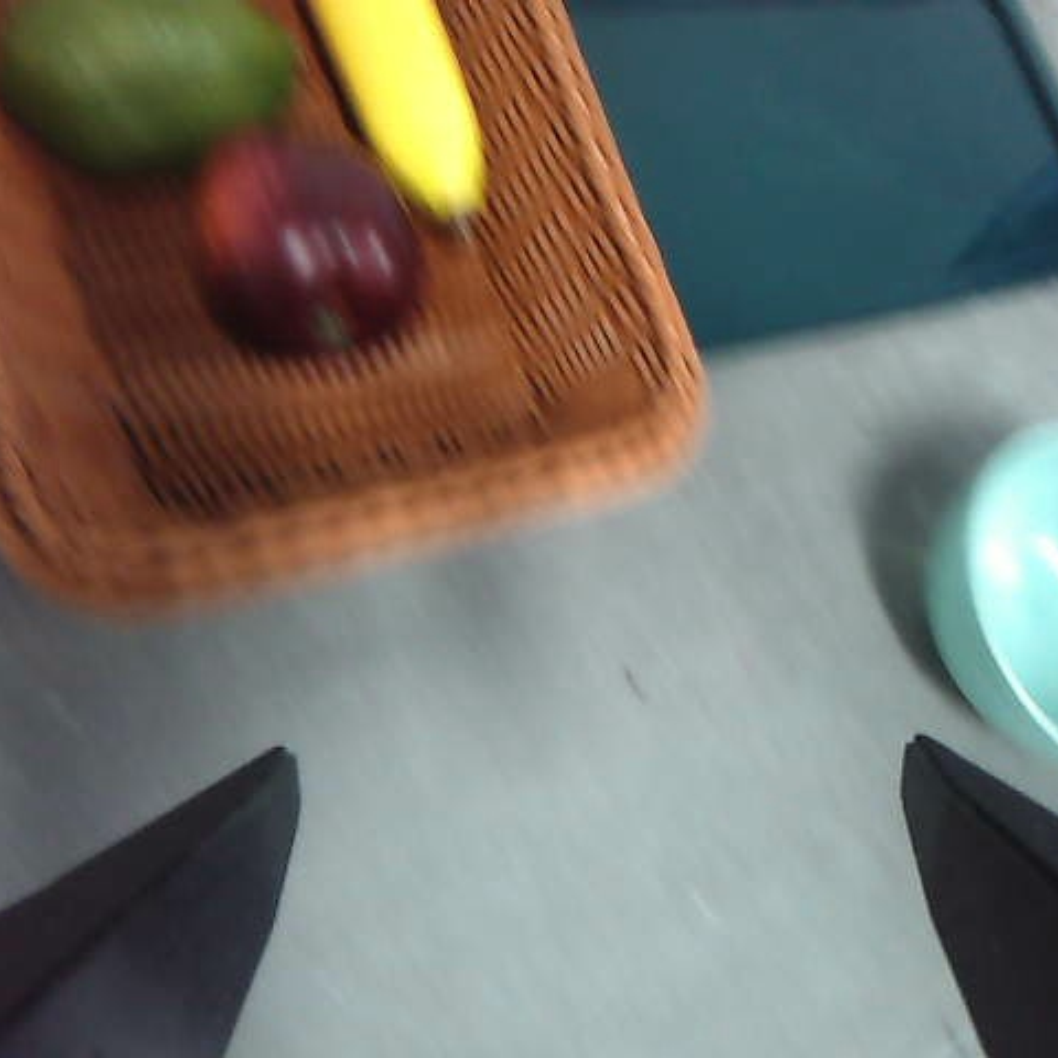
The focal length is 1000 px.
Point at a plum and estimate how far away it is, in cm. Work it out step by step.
Position in the image: (307, 247)
Edge pixels: (199, 246), (419, 246)
Size in pixels = 419 - 199 = 220 px
True size ~ 6.0 cm
Depth = focal length * true size / size in pixels = 1000 * 6.0 / 220 = 27.3 cm
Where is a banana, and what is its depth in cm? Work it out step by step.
Position in the image: (402, 100)
Edge pixels: (361, 123), (465, 81)
Size in pixels = sqrt((465 - 361)**2 + (123 - 81)**2) = 112 px
True size ~ 3.6 cm
Depth = focal length * true size / size in pixels = 1000 * 3.6 / 112 = 32.1 cm
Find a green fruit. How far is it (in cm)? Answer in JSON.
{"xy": [144, 76], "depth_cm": 28.0}
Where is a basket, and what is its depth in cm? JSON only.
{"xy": [327, 532], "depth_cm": 25.8}
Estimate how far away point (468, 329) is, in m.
0.34
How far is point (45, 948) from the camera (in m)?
0.08
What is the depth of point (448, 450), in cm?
32.8
